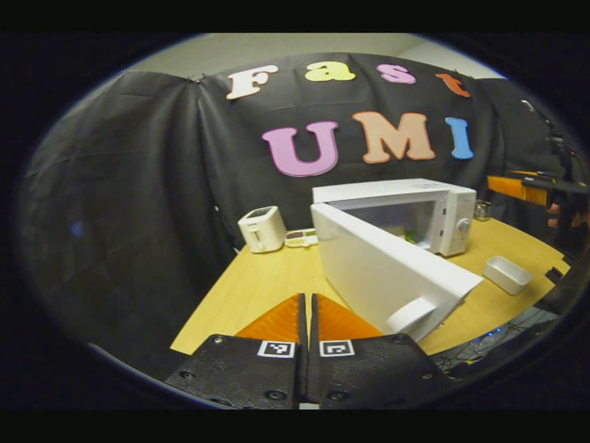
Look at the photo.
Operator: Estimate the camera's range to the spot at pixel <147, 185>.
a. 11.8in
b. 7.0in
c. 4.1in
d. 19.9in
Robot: d. 19.9in
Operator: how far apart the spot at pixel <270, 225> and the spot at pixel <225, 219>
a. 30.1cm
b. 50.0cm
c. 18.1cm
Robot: a. 30.1cm
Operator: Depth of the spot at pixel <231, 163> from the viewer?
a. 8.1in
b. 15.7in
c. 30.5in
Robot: c. 30.5in
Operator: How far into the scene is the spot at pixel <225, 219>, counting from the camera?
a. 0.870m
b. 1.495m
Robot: a. 0.870m
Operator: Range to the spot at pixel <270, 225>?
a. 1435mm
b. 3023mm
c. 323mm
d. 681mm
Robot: d. 681mm
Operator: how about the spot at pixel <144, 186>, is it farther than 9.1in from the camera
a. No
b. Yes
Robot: b. Yes
